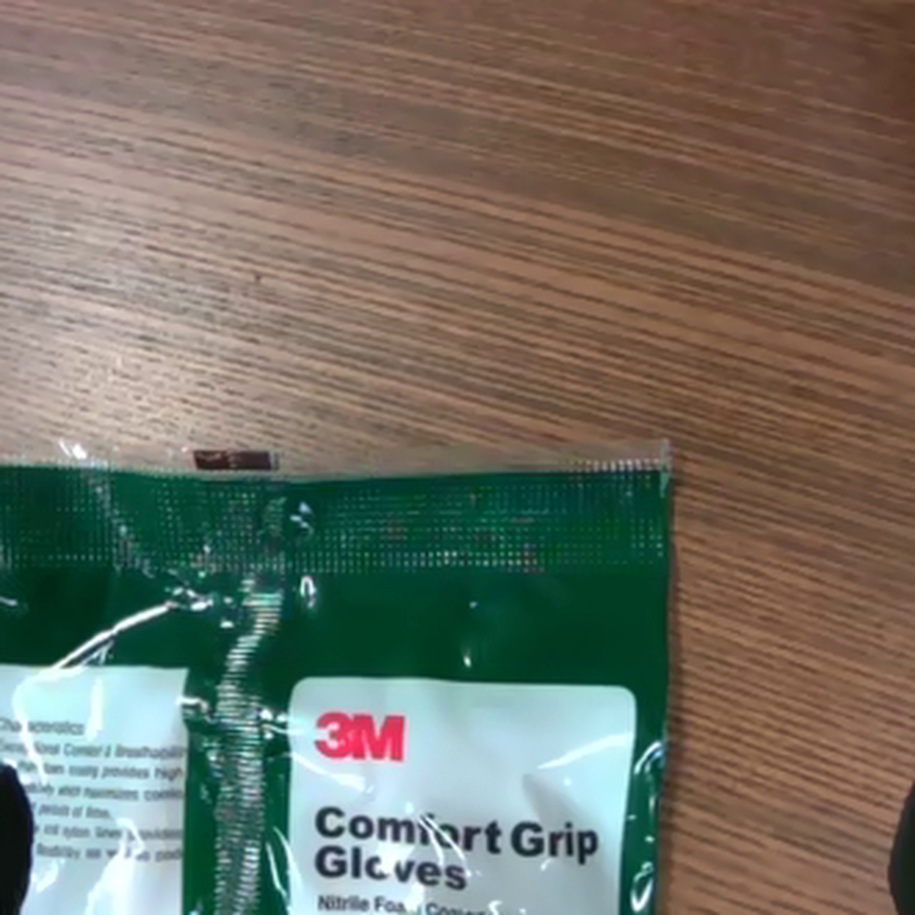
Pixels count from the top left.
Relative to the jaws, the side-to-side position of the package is 0.028 metres left.
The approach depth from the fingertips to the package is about 0.062 metres.
